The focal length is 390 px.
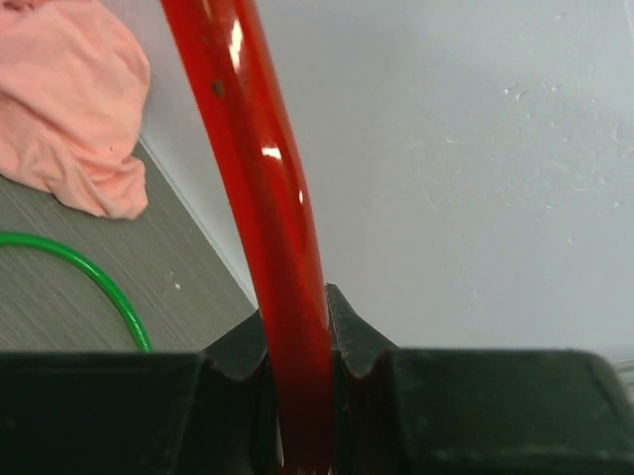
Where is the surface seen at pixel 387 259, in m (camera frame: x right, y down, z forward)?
(0.115, 0.027, 0.588)

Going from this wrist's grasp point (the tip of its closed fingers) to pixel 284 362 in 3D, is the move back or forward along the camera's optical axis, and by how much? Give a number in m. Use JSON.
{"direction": "back", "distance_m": 0.075}

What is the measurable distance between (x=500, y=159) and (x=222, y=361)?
500 millimetres

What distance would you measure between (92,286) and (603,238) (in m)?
0.624

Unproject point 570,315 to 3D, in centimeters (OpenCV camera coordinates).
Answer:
(37.6, 10.6, 56.0)

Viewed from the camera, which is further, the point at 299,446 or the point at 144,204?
the point at 144,204

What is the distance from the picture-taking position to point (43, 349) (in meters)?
0.355

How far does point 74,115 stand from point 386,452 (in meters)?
0.477

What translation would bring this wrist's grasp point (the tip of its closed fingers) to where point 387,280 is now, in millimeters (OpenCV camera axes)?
(120, 42, 455)

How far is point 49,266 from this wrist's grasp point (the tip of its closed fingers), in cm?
35.1

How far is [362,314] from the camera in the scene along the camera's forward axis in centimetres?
64.7

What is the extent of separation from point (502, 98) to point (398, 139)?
12.7 cm

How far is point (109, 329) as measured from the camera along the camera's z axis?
1.368 feet

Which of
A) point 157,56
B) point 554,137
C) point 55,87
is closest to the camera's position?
point 55,87

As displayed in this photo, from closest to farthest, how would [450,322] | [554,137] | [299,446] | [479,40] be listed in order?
[299,446]
[479,40]
[554,137]
[450,322]

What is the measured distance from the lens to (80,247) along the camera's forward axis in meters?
0.421

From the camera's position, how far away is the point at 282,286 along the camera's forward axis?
0.070 m

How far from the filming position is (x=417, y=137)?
495 millimetres

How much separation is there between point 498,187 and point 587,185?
4.01 inches

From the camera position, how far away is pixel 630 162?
453mm

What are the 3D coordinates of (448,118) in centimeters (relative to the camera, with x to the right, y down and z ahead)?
(16.8, -15.2, 47.6)

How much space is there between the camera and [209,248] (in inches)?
23.84

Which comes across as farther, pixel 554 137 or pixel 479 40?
pixel 554 137

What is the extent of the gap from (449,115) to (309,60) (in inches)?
7.29

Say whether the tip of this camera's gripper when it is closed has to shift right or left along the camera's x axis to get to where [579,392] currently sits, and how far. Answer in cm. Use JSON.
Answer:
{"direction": "right", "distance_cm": 2.5}

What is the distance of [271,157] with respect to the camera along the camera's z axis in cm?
6.3
